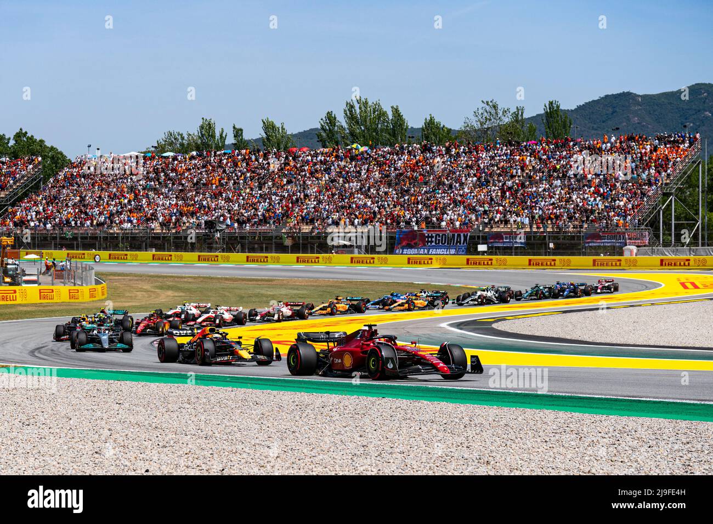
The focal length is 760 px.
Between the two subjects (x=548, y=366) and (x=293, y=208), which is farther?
(x=293, y=208)

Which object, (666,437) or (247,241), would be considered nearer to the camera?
(666,437)

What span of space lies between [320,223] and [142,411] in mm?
43180

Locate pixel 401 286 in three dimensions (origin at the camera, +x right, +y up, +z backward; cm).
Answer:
(231, -127, -3894)

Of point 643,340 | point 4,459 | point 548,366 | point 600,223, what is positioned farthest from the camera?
point 600,223

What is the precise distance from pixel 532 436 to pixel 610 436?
3.00ft

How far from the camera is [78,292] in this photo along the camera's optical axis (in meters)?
33.0

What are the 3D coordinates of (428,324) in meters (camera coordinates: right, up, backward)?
(2.29, -2.00, -24.31)

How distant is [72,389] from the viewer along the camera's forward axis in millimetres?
12906

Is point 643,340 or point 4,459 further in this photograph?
point 643,340

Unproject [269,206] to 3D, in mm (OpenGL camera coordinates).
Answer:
(-6602, 4228, -58031)

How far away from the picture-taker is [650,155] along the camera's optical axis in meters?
51.8

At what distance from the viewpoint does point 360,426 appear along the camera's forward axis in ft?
32.3

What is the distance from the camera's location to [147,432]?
31.3 ft

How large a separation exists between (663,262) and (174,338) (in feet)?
121

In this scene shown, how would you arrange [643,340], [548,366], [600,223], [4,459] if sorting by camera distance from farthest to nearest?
[600,223]
[643,340]
[548,366]
[4,459]

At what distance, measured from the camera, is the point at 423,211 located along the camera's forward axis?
5247 centimetres

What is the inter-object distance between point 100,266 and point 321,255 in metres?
15.9

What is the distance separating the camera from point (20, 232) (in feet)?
209

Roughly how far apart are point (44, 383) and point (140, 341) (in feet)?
23.6

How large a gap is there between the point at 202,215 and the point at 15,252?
910 inches

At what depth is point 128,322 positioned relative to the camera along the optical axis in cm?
2166

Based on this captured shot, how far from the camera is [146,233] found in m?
58.7
